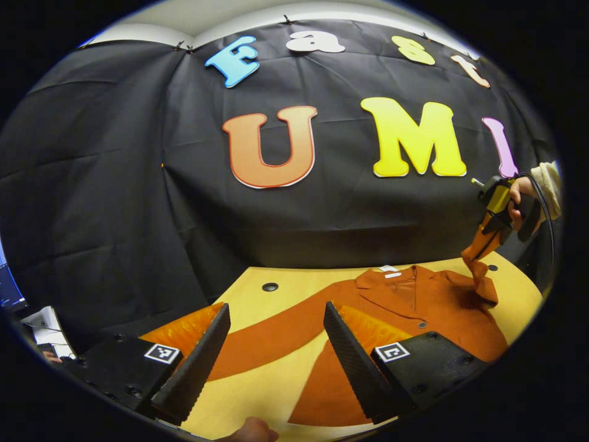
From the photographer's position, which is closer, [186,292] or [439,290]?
[439,290]

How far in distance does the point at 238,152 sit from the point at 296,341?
0.585 meters

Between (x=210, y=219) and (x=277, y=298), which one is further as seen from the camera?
(x=210, y=219)

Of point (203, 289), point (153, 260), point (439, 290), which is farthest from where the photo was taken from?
point (203, 289)

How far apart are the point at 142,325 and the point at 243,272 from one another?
1.581 ft

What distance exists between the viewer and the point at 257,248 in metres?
0.665

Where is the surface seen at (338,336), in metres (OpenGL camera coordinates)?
(0.030, -0.084, -0.104)

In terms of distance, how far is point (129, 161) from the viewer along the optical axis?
1.446 ft

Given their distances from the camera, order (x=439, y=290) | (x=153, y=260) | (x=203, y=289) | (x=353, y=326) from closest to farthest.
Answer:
(x=353, y=326) < (x=439, y=290) < (x=153, y=260) < (x=203, y=289)

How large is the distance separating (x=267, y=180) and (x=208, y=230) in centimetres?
30.3

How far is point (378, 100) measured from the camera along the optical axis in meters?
0.439

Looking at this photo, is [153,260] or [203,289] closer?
[153,260]

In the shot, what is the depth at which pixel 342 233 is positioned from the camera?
0.566 metres

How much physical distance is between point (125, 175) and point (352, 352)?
2.332ft

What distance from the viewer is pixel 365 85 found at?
439 millimetres

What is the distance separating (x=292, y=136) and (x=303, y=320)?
21.38 inches

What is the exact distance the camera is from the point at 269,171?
54.7 centimetres

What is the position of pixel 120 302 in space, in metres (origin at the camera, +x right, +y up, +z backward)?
(-0.574, -0.309, -0.403)

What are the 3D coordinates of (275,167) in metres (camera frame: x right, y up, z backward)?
(-0.052, 0.175, -0.542)

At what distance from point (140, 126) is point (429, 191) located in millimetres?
959

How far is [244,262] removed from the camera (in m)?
0.711

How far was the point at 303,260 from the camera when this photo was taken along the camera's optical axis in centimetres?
65.5

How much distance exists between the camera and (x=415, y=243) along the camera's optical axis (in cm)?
54.3
